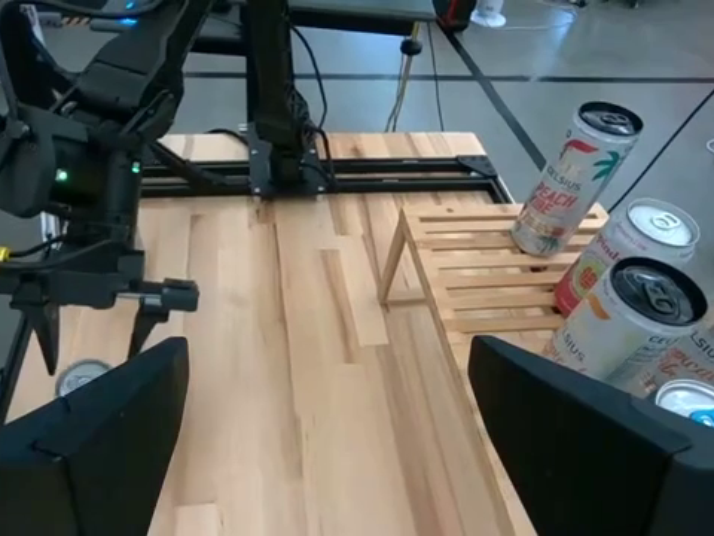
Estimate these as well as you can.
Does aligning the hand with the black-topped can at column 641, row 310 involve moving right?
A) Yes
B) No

A) Yes

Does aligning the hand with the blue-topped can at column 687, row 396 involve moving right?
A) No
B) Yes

B) Yes

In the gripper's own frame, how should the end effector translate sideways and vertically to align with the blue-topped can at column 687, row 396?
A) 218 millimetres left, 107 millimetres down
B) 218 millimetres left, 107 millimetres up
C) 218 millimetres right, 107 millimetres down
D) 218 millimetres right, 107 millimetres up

C) 218 millimetres right, 107 millimetres down

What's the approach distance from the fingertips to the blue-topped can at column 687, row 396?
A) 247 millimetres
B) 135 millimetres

B) 135 millimetres

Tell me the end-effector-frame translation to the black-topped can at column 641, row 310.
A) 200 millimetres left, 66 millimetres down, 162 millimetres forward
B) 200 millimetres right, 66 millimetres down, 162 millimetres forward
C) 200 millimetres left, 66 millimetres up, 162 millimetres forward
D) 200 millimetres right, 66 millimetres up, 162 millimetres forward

B) 200 millimetres right, 66 millimetres down, 162 millimetres forward

